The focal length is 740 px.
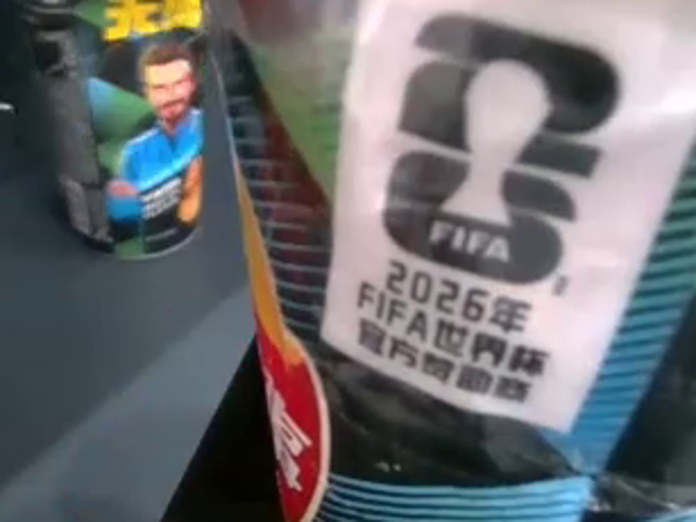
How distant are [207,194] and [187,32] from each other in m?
0.121

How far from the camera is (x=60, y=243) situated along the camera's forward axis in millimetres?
395

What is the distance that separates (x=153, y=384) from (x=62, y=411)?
4.0cm

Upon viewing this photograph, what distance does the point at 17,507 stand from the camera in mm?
285

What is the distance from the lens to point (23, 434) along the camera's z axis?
309mm

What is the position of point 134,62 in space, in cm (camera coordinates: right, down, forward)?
(-9.0, -8.4, 33.1)

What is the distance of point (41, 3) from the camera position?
30.3 cm

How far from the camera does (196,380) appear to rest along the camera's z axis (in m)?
0.344

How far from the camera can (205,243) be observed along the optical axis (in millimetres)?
413

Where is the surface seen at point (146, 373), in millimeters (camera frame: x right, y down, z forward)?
(-91, 52, 343)

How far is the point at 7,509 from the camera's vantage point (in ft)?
0.932

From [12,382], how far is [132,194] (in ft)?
0.334

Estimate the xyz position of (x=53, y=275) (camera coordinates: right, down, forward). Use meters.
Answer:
(-0.146, 0.008, 0.378)

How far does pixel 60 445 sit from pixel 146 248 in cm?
11.6

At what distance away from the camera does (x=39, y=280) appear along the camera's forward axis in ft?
1.228

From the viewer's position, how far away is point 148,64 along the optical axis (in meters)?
0.335
